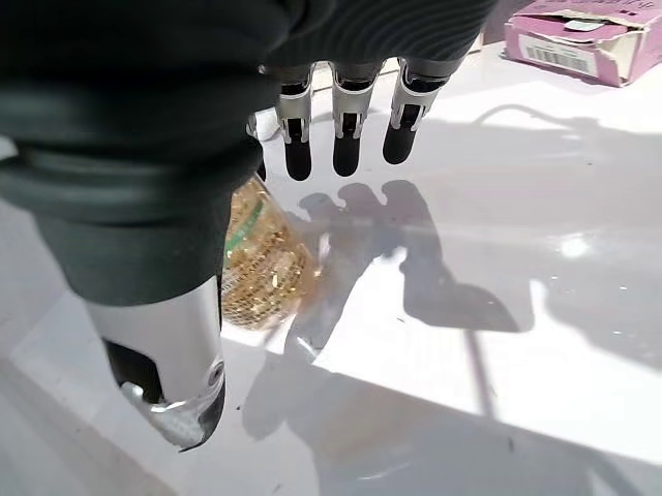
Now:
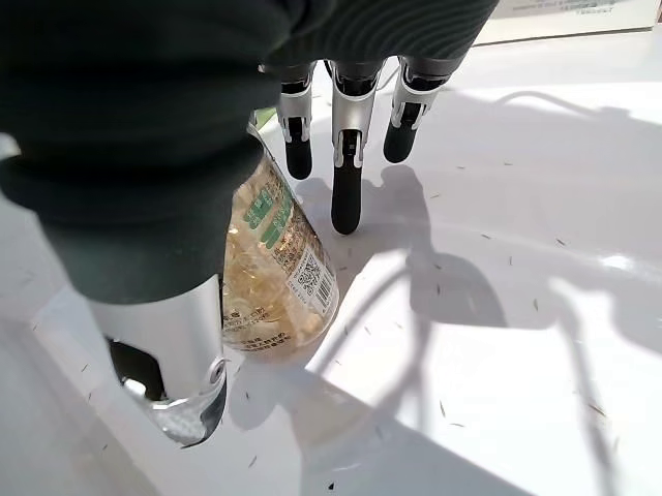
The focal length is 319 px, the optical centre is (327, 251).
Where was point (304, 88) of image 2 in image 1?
on the gripper
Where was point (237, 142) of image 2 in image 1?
on the gripper
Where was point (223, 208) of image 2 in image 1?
on the gripper
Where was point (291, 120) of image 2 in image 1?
on the gripper
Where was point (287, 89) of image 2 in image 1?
on the gripper
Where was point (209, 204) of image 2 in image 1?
on the gripper
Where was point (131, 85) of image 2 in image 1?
on the gripper
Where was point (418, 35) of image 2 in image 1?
on the gripper
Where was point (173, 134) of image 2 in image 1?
on the gripper
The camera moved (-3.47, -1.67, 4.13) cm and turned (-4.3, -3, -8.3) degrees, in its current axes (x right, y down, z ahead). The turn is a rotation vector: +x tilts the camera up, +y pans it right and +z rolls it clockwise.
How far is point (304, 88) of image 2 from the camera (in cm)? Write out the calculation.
Match in image 1: it moves with the camera, so can't triangulate
Depth ≈ 11.0 cm
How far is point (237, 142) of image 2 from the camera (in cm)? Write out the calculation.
Match in image 1: it moves with the camera, so can't triangulate
Depth ≈ 5.5 cm
